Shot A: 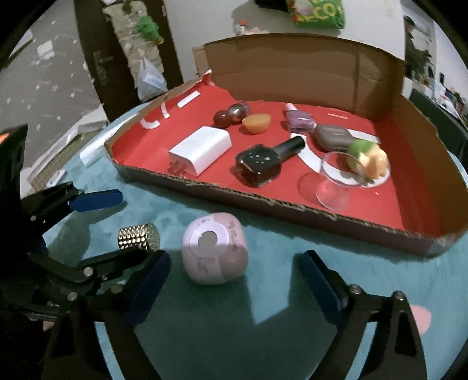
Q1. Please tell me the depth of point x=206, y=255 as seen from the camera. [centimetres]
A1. roughly 11 cm

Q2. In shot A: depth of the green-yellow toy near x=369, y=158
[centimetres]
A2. roughly 13 cm

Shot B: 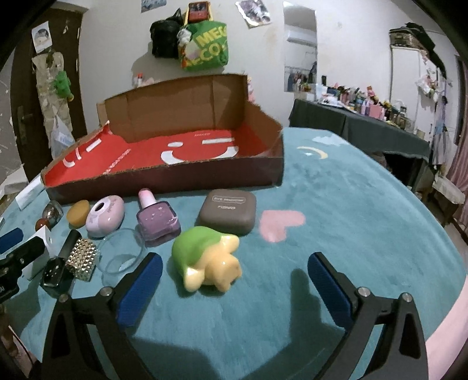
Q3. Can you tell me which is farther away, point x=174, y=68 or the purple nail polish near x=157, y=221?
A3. point x=174, y=68

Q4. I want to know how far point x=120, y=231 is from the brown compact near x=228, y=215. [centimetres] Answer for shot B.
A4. roughly 11 cm

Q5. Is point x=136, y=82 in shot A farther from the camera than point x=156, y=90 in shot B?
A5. yes

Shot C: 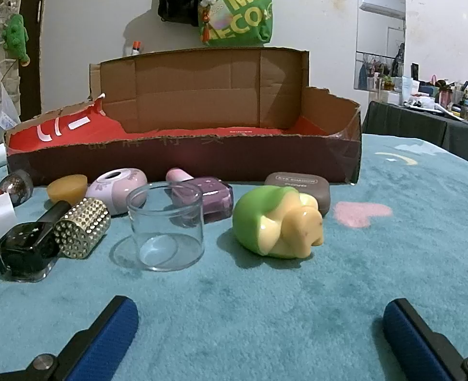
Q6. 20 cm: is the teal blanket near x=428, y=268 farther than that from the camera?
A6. no

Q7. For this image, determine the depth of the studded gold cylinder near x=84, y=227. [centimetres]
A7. roughly 14 cm

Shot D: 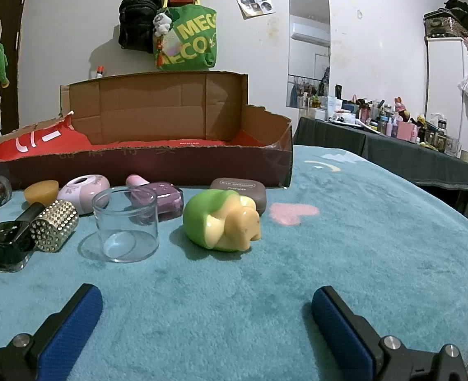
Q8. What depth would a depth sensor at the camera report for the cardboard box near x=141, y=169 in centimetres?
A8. roughly 23 cm

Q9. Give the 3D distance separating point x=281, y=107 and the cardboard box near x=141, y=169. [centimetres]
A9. roughly 140 cm

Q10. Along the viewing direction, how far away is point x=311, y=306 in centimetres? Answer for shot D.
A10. roughly 11 cm

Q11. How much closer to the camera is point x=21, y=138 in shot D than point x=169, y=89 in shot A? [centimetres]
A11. 93 cm

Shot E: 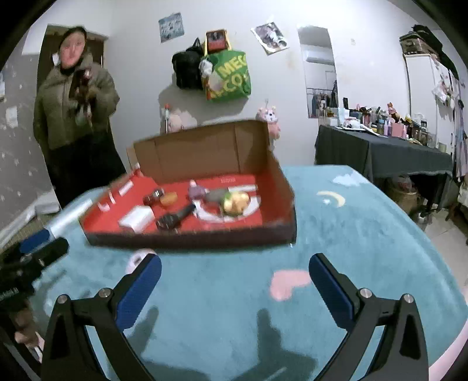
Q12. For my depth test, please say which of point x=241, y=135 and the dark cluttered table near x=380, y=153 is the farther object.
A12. the dark cluttered table near x=380, y=153

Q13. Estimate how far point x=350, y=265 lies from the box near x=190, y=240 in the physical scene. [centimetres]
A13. roughly 20 cm

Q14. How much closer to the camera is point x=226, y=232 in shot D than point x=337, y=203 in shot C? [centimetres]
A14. 7 cm

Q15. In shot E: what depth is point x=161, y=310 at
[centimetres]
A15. roughly 16 cm

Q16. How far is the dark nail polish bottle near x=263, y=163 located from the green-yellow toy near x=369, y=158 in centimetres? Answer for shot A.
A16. roughly 10 cm

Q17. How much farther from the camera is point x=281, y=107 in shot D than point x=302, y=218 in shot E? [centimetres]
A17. 121 cm

